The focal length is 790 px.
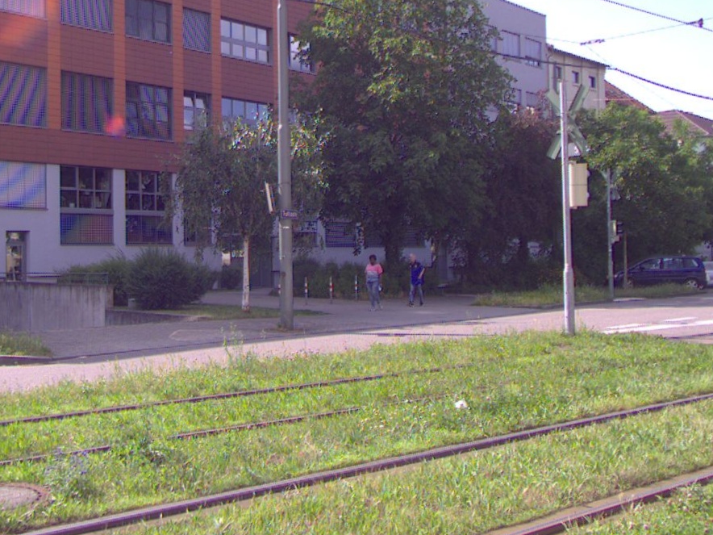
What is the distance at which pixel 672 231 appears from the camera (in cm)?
5066

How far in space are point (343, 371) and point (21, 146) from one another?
2822 cm

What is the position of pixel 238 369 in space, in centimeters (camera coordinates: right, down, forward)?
(-149, 122, 987)

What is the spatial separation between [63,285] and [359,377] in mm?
19020

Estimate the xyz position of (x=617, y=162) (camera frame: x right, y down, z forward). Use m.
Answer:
(10.68, -4.29, 35.81)

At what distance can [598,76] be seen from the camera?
7721cm

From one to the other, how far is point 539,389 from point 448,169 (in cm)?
2303

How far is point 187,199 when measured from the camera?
20.8 meters

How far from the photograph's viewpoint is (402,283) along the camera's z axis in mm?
32805

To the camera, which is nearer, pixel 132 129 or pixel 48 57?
pixel 48 57

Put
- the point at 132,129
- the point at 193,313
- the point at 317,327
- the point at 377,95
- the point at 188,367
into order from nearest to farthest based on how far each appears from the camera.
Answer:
the point at 188,367 < the point at 317,327 < the point at 193,313 < the point at 377,95 < the point at 132,129

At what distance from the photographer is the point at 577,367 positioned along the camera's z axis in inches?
406

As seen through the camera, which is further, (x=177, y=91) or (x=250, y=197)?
(x=177, y=91)

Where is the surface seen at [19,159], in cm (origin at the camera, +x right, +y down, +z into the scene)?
(-1491, -460, 3326)

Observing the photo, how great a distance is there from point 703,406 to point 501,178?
3035 centimetres

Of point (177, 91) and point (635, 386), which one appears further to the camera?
point (177, 91)

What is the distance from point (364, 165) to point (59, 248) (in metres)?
14.7

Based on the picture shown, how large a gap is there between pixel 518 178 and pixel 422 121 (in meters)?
7.75

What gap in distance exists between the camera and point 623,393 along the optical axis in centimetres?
869

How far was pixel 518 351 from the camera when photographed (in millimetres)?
11827

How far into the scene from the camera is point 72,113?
1390 inches

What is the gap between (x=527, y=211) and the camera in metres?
37.8

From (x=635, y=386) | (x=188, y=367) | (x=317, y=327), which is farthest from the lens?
(x=317, y=327)
